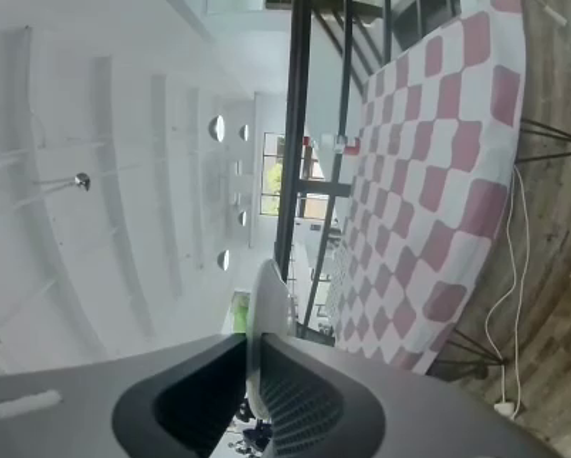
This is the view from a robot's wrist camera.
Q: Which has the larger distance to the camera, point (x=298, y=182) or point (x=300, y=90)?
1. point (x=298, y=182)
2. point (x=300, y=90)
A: 1
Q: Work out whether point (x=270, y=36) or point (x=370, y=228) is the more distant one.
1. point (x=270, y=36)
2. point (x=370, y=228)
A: 1
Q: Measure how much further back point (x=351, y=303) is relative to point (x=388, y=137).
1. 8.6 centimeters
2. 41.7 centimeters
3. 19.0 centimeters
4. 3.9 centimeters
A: 3
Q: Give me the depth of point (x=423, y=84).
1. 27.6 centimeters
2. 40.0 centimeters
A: 2
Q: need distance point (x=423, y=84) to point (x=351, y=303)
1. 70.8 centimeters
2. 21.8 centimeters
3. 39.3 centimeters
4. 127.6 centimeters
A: 1
